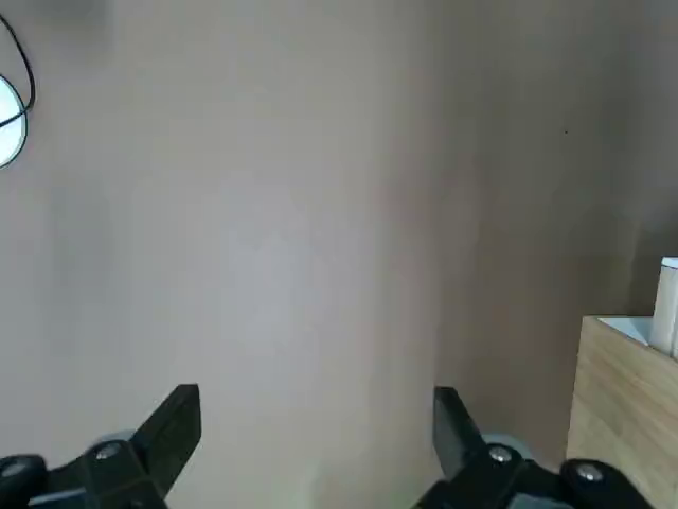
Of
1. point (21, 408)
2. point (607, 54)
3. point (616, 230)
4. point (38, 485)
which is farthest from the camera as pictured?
point (21, 408)

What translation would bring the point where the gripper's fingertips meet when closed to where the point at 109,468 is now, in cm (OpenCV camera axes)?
(-4.4, -0.4, -6.5)

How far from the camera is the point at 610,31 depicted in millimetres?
532

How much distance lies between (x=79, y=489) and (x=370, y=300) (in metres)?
0.529

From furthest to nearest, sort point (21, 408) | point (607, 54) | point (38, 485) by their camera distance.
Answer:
1. point (21, 408)
2. point (607, 54)
3. point (38, 485)

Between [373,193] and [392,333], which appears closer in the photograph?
[373,193]

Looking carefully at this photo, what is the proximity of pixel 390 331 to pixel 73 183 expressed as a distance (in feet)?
1.653

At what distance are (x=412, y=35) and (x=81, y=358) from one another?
2.215 ft

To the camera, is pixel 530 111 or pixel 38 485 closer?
pixel 38 485

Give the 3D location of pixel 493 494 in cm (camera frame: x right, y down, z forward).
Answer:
(3.0, 4.6, 7.9)

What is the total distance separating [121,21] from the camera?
540 millimetres

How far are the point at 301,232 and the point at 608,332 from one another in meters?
0.440

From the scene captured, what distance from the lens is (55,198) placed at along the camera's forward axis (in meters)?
0.585

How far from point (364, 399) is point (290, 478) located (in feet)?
0.609

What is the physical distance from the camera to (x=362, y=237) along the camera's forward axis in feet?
1.929

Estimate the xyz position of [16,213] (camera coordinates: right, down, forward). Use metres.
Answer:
(-0.470, -0.068, 0.590)

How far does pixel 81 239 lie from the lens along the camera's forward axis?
0.595 metres

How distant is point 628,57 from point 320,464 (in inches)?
28.93

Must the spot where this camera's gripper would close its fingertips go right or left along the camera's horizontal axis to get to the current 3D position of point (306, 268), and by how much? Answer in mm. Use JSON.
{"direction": "left", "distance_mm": 41}

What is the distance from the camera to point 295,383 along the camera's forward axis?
632mm

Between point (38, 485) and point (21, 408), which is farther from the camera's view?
point (21, 408)

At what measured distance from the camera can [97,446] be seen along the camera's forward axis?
0.321 feet

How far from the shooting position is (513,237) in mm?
585

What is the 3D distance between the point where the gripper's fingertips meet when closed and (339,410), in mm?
517

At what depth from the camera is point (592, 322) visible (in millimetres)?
584

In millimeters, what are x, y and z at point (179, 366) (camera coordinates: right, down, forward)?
(-248, 163, 630)

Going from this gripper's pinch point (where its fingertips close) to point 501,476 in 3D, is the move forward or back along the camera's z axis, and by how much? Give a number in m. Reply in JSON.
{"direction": "back", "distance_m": 0.067}
